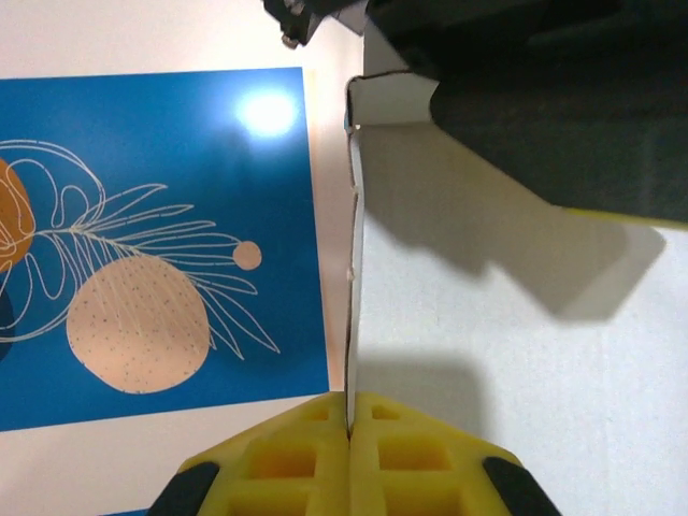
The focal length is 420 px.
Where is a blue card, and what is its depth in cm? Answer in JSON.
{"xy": [161, 276], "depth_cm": 52.3}
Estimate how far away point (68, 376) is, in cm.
52.0
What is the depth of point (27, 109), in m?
0.49
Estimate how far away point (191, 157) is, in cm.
51.7
